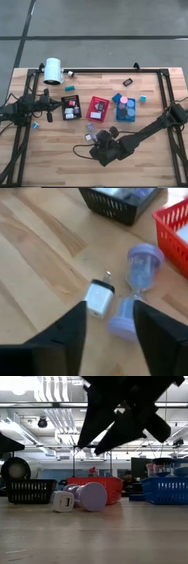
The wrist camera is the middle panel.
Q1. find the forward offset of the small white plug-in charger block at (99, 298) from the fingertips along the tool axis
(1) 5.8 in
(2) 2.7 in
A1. 2

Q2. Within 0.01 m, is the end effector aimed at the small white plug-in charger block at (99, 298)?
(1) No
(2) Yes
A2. 1

